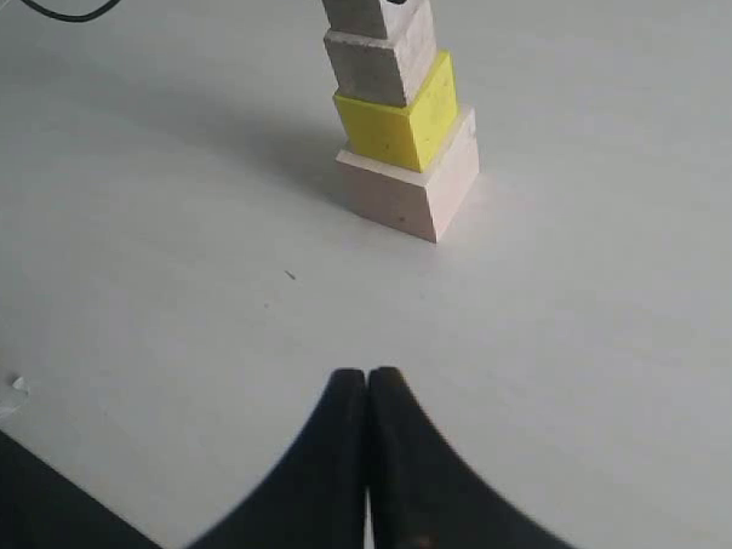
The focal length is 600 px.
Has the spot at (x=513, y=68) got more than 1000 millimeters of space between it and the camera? No.
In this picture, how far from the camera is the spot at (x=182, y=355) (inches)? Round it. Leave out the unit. 19
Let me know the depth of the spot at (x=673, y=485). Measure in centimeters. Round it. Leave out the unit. 38
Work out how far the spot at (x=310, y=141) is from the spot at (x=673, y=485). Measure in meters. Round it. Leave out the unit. 0.41
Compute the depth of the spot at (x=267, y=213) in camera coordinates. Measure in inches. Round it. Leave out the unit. 21
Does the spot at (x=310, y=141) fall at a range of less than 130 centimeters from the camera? Yes.
